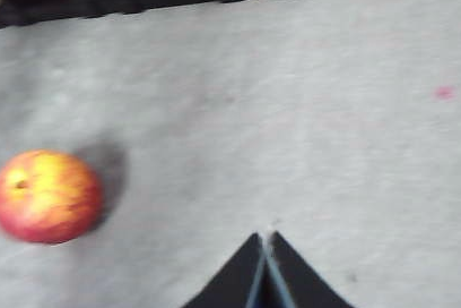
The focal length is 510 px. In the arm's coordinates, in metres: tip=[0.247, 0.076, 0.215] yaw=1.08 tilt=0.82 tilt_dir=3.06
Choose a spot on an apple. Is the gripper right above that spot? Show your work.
Apple: pixel (46, 199)
Going straight down, the gripper lands at: (394, 302)
Offset right in the image: about -0.235 m
Offset up in the image: about 0.072 m
Image right, in the arm's axes = (cos(yaw), sin(yaw)) = (cos(1.08), sin(1.08)) = (0.471, 0.882)
Image up, in the arm's axes = (-sin(yaw), cos(yaw)) = (-0.882, 0.471)
Move = offset right * image right + offset up * image up = -0.235 * (0.471, 0.882) + 0.072 * (-0.882, 0.471) = (-0.174, -0.173) m
Goal = tip + move = (0.247, 0.076) + (-0.174, -0.173) = (0.073, -0.097) m
Length of the move = sqrt((-0.174)^2 + (-0.173)^2) = 0.245 m
Lined up (within 0.02 m)? 0.245 >= 0.02, so no
